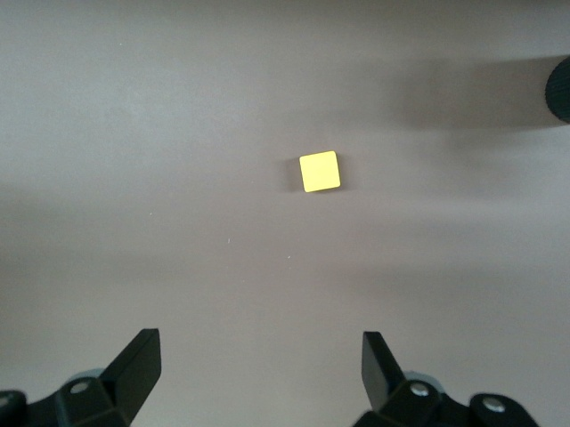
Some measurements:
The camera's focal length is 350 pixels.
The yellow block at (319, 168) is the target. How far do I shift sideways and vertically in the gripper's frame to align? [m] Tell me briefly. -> Shift 0.058 m right and 0.087 m up.
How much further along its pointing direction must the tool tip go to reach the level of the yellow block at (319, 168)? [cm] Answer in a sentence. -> The yellow block at (319, 168) lies ahead of the gripper tips, along the gripper axis, by 32.3 cm.
